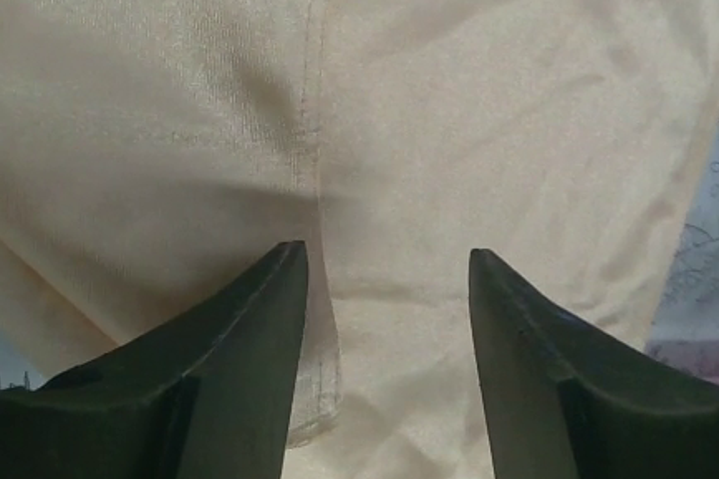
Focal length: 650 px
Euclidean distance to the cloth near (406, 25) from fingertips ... 6 centimetres
